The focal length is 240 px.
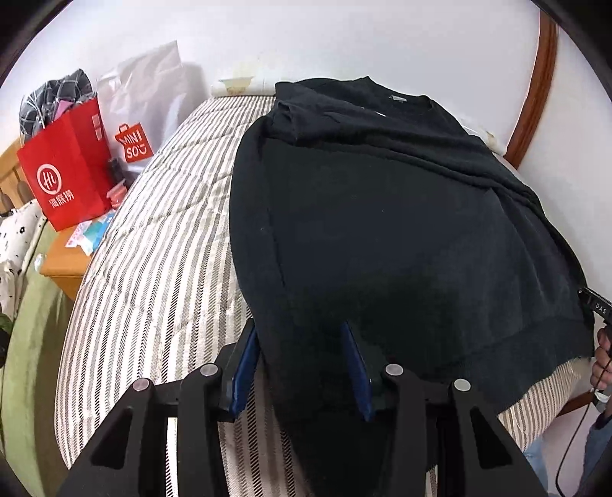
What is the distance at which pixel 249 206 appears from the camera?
0.15 m

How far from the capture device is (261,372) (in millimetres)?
101

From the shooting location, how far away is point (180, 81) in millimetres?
326

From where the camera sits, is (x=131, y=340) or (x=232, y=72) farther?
(x=232, y=72)

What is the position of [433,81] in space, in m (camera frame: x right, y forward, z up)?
(0.314, 0.364, 0.430)

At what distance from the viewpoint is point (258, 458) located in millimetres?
75

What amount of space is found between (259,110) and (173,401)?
400 mm

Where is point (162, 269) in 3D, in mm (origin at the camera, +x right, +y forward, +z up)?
(-85, 128, -3)

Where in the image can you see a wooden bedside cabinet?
(65,264)

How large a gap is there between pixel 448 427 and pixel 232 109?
0.45 meters

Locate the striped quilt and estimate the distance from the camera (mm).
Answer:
[161, 245], 140 mm

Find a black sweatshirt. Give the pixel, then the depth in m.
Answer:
[383,214], 0.171 m

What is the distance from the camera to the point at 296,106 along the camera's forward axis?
248mm

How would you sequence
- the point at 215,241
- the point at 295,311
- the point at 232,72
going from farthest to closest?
1. the point at 232,72
2. the point at 215,241
3. the point at 295,311

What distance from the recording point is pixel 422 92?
39.2 centimetres

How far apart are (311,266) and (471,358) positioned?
119 mm

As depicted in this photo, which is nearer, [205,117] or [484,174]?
[484,174]

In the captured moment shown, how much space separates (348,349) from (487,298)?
0.13m

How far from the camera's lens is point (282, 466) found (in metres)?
0.07

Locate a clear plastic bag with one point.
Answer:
(153,88)

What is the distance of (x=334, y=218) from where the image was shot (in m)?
0.16
